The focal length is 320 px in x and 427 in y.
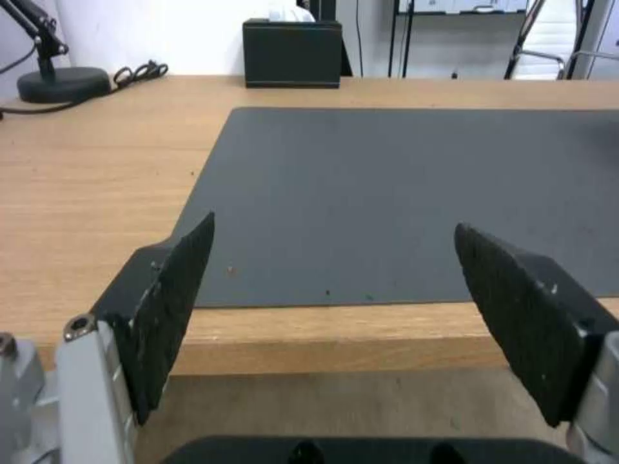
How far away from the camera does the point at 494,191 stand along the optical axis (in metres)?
0.326

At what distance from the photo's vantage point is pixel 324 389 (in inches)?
41.83

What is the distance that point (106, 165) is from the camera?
0.366m

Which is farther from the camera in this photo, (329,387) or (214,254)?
(329,387)

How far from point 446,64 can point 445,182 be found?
10.088ft

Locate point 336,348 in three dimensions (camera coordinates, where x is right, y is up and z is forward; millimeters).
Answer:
(17, -55, 197)

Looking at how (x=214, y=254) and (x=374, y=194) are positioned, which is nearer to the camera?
(x=214, y=254)

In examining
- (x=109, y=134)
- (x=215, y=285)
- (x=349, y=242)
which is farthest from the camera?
(x=109, y=134)

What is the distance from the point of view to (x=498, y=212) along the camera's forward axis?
296 mm

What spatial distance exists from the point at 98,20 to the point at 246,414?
900 millimetres

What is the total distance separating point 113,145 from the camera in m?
0.413

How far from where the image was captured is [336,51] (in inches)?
24.90

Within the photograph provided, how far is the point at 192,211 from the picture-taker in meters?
0.290

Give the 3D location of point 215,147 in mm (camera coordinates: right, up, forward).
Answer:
(-121, 83, 405)

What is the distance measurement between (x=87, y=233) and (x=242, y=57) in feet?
1.893

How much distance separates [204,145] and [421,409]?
94.4 cm

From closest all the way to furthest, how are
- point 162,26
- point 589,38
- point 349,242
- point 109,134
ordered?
1. point 349,242
2. point 109,134
3. point 162,26
4. point 589,38

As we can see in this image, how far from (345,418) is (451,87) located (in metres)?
0.775

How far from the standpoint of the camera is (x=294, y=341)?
0.193m

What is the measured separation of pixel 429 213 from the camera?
29.4cm

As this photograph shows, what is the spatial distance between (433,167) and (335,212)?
0.489ft

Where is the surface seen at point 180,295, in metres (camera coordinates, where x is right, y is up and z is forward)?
(-0.041, -0.015, 0.101)

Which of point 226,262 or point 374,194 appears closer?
point 226,262
